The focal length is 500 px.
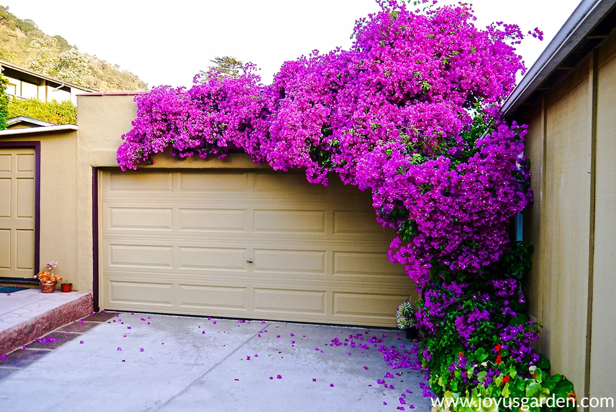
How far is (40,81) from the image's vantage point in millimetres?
25344

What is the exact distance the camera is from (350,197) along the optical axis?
627 centimetres

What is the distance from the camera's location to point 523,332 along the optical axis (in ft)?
12.1

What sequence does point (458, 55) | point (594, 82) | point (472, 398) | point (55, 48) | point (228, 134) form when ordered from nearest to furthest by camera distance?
point (594, 82), point (472, 398), point (458, 55), point (228, 134), point (55, 48)

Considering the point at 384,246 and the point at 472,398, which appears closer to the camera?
the point at 472,398

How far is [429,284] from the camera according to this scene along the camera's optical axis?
4379 millimetres

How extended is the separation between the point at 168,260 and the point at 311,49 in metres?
3.34

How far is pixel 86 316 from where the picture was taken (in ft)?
21.6

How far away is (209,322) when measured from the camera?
644 centimetres

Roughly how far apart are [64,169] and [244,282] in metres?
2.92

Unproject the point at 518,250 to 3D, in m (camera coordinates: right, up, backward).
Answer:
(1.73, -0.37, -4.08)

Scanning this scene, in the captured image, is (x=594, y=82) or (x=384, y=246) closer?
(x=594, y=82)

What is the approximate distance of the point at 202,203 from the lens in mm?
6656

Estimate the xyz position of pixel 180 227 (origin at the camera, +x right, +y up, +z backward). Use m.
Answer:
(-1.72, -0.29, -6.70)

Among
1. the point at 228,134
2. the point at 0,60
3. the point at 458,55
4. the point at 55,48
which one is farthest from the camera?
the point at 55,48

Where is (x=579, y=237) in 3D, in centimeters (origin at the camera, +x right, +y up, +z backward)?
(164, -19, -299)

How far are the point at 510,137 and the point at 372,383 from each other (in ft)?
7.87

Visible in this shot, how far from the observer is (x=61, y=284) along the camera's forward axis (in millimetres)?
6773

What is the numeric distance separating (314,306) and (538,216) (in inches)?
128

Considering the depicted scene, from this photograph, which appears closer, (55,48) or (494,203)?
(494,203)

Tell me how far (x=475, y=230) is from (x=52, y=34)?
43.7 meters

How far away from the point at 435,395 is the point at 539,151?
215 centimetres

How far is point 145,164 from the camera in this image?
6.58 metres
